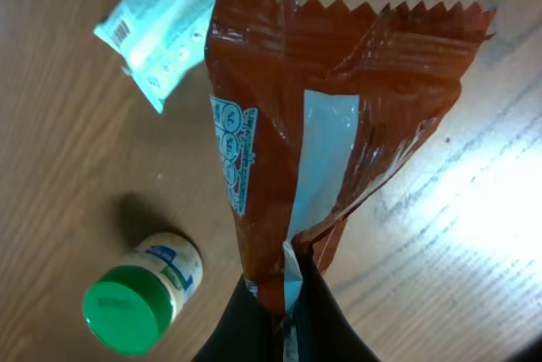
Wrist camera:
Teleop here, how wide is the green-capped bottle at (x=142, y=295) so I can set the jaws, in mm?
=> 61 millimetres
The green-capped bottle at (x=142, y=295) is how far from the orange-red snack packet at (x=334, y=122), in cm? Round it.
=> 25 centimetres
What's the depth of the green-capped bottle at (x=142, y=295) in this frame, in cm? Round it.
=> 27 centimetres
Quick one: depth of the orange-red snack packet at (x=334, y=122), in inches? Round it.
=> 3 inches
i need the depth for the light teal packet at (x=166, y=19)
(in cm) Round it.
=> 27 centimetres
